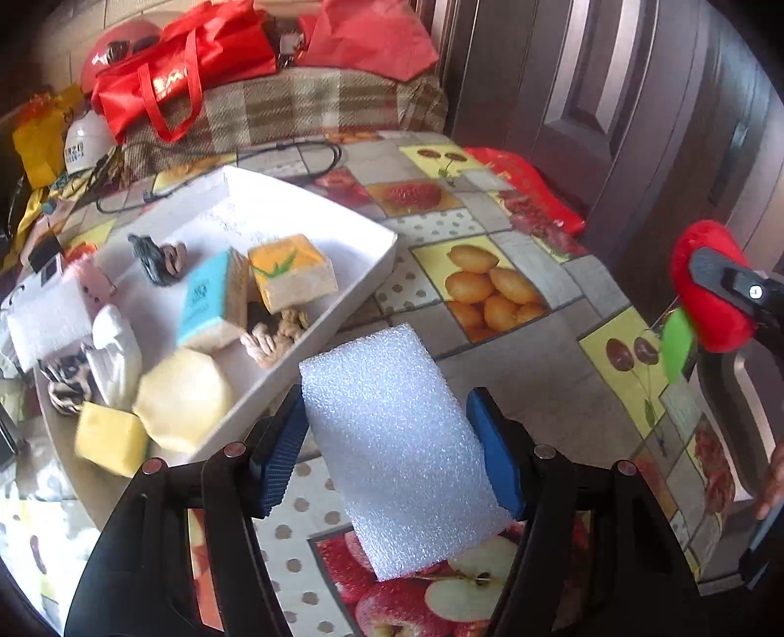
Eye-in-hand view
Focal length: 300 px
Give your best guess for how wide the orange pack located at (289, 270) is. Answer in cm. Best guess: 5.2 cm.
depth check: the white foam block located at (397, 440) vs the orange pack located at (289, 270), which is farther The orange pack, by depth.
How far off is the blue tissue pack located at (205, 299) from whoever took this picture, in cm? Around 17.9 cm.
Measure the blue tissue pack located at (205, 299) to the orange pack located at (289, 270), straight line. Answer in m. Somewhere around 0.063 m.
